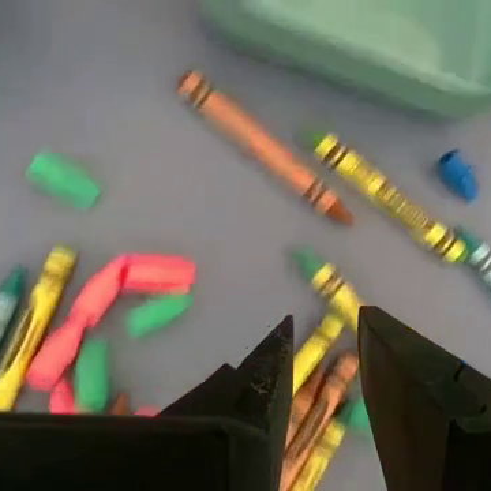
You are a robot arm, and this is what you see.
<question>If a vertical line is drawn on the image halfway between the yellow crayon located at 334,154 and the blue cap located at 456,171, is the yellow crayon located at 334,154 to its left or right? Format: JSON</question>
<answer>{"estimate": "left"}</answer>
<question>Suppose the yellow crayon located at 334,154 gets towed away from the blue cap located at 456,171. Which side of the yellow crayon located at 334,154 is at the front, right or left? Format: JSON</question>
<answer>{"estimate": "left"}</answer>
